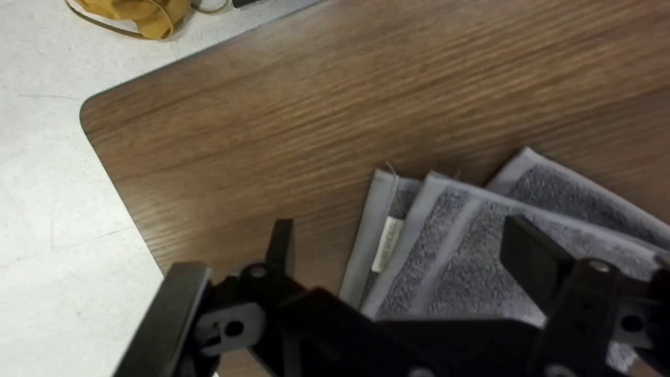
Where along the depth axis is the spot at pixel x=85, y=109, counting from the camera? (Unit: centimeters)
Roughly 24.6 cm.

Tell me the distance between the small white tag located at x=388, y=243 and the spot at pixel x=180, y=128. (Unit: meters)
roughly 0.152 m

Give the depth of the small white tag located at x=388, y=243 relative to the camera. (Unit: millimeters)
Around 244 mm.

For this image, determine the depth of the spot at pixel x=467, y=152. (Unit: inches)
It's roughly 9.2 in from the lens.

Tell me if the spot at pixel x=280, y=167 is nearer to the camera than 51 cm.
yes

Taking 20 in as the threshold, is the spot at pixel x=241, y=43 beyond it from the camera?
no

